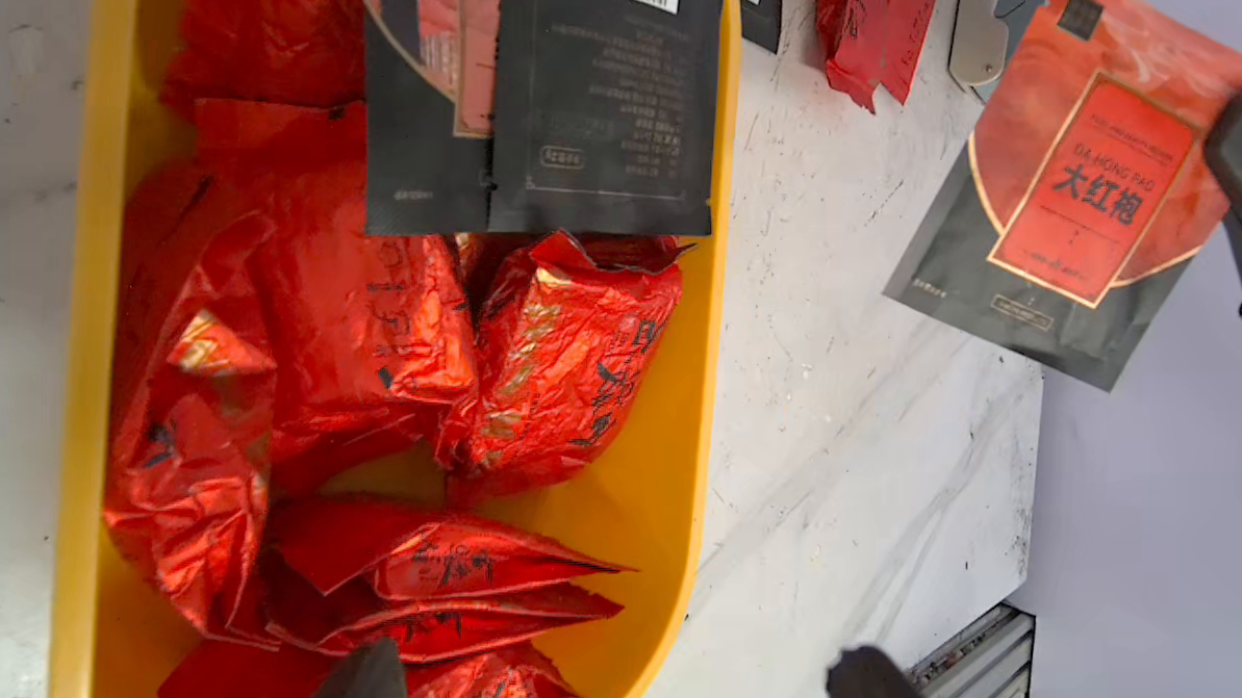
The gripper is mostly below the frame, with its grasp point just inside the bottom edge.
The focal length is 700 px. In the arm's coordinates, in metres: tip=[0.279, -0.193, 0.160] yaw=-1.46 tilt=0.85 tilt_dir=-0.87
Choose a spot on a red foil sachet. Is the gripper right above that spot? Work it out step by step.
Red foil sachet: pixel (576, 312)
Going straight down, the gripper lands at: (296, 479)
Gap right in the picture ~ 0.060 m
Gap up in the picture ~ 0.041 m
Picture right, in the arm's axes = (cos(yaw), sin(yaw)) = (cos(-1.46), sin(-1.46)) = (0.111, -0.994)
Picture up, in the arm's axes = (-sin(yaw), cos(yaw)) = (0.994, 0.111)
Move = gap right * picture right + gap up * picture up = 0.060 * (0.111, -0.994) + 0.041 * (0.994, 0.111) = (0.047, -0.055) m
Goal = tip + move = (0.279, -0.193) + (0.047, -0.055) = (0.326, -0.248) m
Length of the move = sqrt(0.047**2 + (-0.055)**2) = 0.072 m
Lined up (within 0.02 m)? 0.072 >= 0.02, so no
